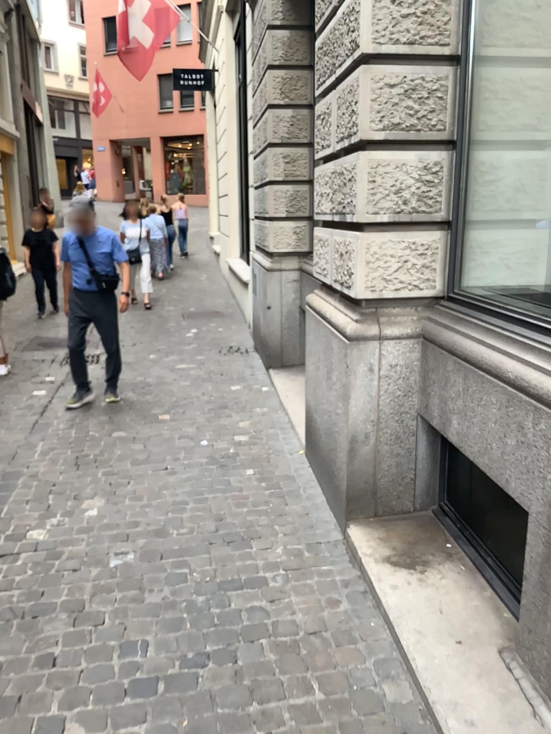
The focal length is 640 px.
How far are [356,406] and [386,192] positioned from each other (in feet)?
2.96

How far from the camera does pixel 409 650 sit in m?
2.06

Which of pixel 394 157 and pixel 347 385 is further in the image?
pixel 347 385

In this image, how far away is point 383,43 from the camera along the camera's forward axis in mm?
2509

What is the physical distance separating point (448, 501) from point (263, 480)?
116 cm

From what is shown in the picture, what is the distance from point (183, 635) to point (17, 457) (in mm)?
2205

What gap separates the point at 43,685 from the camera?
2.00 metres

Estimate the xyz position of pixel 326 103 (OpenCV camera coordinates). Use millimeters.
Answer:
(244, -1262, 3048)

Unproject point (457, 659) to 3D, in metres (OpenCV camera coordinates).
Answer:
(0.56, 0.91, 1.99)

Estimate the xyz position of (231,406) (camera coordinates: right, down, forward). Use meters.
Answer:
(-0.34, 0.31, 4.93)

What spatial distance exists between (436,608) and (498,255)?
4.93 feet

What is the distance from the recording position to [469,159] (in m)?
2.67

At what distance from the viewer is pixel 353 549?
270cm

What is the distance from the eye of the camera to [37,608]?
242 centimetres

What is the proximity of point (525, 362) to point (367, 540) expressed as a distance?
1.16m

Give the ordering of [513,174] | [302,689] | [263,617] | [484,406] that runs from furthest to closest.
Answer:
[513,174] > [263,617] > [484,406] > [302,689]

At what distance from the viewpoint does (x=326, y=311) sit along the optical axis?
10.2 ft

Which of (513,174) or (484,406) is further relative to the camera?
(513,174)

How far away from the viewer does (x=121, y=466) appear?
3817 millimetres

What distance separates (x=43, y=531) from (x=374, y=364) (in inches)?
68.2

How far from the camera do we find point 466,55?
2548 mm

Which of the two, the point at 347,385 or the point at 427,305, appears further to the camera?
the point at 347,385

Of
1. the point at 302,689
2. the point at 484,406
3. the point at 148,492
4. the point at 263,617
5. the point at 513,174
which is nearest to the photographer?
the point at 302,689
